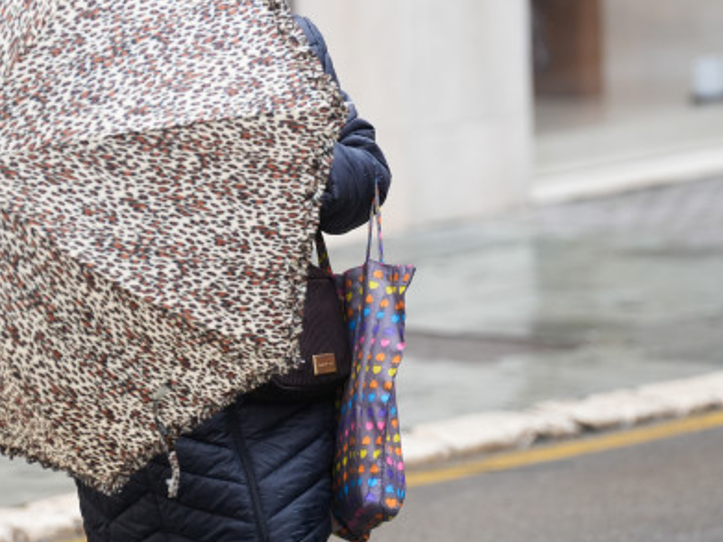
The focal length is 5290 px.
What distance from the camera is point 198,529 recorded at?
8.67 metres

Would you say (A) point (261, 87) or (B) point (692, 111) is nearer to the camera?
(A) point (261, 87)

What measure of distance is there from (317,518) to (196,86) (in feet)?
3.59

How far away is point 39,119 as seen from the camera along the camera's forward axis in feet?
26.1

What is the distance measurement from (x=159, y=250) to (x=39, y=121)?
27 cm

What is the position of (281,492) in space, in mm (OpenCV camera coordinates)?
(-130, 363, 8667)

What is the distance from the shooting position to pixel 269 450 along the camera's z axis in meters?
8.69

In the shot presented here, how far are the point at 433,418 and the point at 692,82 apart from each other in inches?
564

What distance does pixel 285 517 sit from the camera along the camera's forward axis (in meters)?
8.66

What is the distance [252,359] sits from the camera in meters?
8.02

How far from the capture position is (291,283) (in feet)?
26.4

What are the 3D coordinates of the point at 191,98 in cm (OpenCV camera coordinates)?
(-25, -26, 790)

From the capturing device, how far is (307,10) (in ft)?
78.3

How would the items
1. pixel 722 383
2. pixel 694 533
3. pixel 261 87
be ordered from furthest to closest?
1. pixel 722 383
2. pixel 694 533
3. pixel 261 87

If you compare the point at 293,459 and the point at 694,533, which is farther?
the point at 694,533

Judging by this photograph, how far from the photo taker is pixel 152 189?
7.93 metres

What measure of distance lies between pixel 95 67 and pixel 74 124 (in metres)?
0.11

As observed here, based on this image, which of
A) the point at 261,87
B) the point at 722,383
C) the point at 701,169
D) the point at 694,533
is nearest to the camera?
the point at 261,87

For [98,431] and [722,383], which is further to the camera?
[722,383]

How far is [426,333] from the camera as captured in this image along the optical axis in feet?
61.9

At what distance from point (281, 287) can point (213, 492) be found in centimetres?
70

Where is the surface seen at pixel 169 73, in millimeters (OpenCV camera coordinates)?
(-289, -297, 7954)

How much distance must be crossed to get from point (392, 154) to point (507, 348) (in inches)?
222
